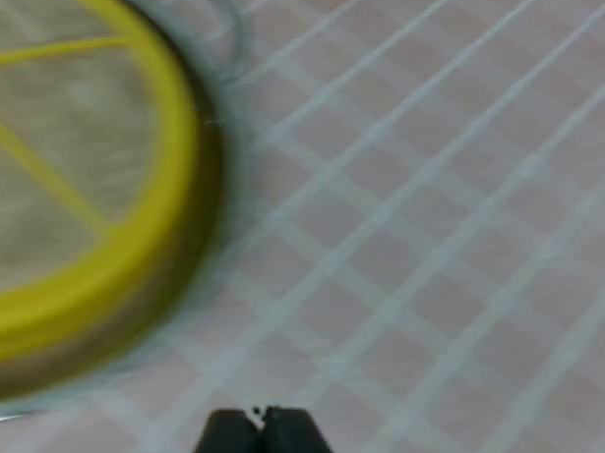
Tell me how far it is between the point at (x=589, y=397) and the point at (x=201, y=323). Answer in mm. Digits only.
202
Does the camera see the point at (x=321, y=7) from a shorter distance than the point at (x=141, y=208)? (Y/N)
N.
the camera and the point at (x=155, y=138) more than 200 mm apart? (Y/N)
Y.
Range to the point at (x=559, y=360)? Answer in mm. Digits only.
474
